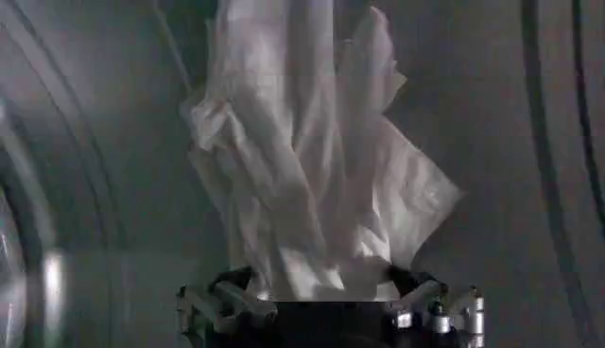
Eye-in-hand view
What's the z-distance of pixel 535,208 from the camera? (Unit: centimeters) Tell me briefly.
Answer: It's 22.6 cm away.
Along the viewing direction, how far away is pixel 554,326? (Unit: centimeters) Tell me briefly.
Answer: I'd say 22.2 cm.
is pixel 559,244 further away than 13 cm from cam
Write 1 for yes and 0 for no.
Answer: 1
Tell me the distance from the viewpoint to pixel 575,176. (Unit: centimeters) Tell me briefly.
Answer: 21.9 cm, roughly.
Guess how far pixel 584,187 is from the lens. (Unit: centimeters) Tell me briefly.
Answer: Looks like 21.8 cm.
Along the viewing direction, how far away is pixel 589,225? (Unit: centimeters) Tell me briefly.
Answer: 21.8 cm or so.
Pixel 546,201 is how far from the camera? (Unit: centimeters) Tell me briefly.
Answer: About 22.4 cm from the camera.
